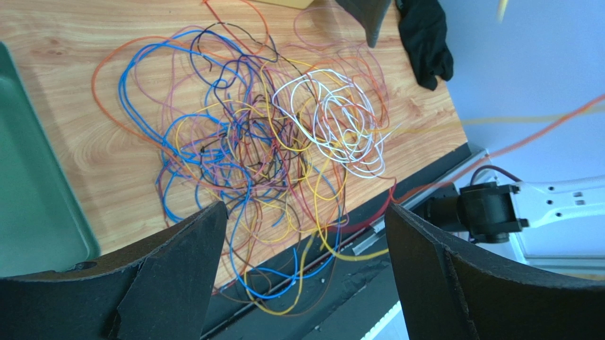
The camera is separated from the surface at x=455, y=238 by 99 millimeters.
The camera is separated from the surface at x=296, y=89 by 439 millimeters.
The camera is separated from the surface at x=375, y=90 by 545 millimeters.
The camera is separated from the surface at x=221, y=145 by 352 millimeters.
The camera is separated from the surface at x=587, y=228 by 626 millimeters.
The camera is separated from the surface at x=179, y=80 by 344 millimeters.
